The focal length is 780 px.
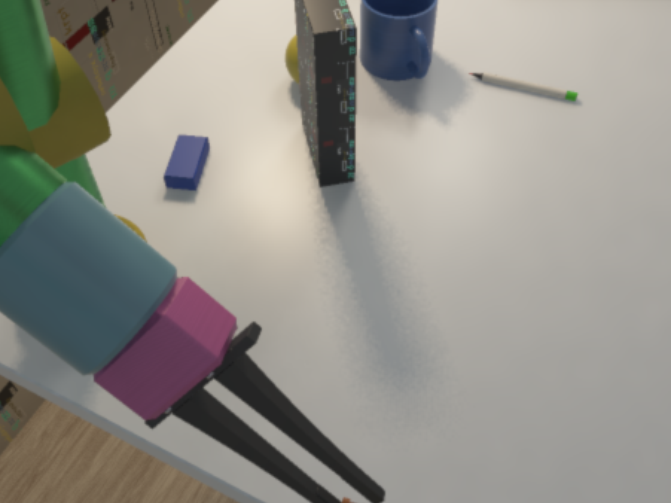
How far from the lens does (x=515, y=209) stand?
0.745m

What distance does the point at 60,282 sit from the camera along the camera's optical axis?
1.087 feet

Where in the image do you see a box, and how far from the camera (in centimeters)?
[326,72], 65.3 centimeters

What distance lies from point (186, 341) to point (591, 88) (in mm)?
643

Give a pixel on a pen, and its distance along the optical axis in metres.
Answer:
[525,85], 0.839 metres

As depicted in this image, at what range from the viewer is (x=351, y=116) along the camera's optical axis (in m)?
0.699

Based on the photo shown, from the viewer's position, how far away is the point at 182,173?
0.754m

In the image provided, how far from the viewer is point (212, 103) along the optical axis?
2.757ft

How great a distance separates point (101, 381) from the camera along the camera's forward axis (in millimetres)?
371

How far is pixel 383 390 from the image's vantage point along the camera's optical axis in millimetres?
630

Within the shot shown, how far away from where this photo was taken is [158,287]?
350 mm

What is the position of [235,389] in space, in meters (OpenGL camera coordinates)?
(-0.048, -0.067, -0.375)

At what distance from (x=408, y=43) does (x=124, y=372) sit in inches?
22.06

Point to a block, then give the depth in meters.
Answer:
[186,162], 0.762 meters

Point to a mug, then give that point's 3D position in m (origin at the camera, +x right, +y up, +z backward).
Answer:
[397,36], at (0.065, 0.223, -0.812)

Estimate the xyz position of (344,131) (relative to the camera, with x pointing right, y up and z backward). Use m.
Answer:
(0.008, 0.109, -0.711)
